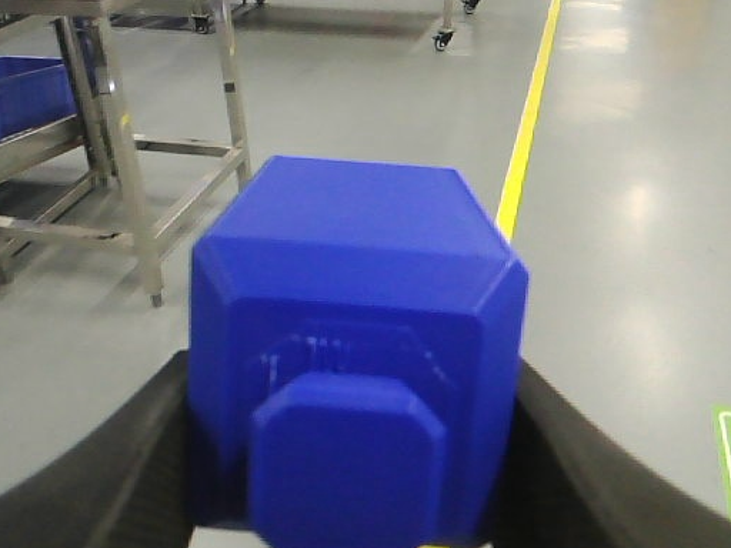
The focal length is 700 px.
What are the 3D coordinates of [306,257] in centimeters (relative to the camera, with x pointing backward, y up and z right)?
(-10.2, 0.2, -0.9)

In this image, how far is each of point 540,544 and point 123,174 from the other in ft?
5.38

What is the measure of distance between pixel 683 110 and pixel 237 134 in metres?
1.80

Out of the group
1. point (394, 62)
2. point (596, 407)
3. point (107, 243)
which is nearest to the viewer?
point (596, 407)

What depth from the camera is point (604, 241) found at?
204.7cm

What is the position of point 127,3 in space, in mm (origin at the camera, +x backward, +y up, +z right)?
(-1459, 571, -500)

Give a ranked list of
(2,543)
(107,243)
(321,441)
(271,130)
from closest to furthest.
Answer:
(2,543)
(321,441)
(107,243)
(271,130)

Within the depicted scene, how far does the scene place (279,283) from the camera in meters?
0.10

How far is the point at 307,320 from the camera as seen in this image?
0.10m

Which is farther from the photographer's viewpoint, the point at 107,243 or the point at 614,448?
the point at 107,243

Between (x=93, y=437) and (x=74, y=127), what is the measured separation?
7.912 ft

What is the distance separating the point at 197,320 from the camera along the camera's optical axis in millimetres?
102

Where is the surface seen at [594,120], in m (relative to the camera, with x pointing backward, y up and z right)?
(-2.759, 0.601, 0.894)

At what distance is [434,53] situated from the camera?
349.9 cm

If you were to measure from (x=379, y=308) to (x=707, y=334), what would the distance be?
5.918 feet

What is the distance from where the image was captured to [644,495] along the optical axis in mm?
81

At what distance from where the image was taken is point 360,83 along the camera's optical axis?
10.428 ft

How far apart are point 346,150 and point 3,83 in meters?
1.13

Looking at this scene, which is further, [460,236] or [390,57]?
[390,57]

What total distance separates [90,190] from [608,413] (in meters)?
1.75

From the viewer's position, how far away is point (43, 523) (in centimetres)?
7.2

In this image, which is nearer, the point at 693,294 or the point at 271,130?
the point at 693,294

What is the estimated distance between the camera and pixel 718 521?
0.08 meters
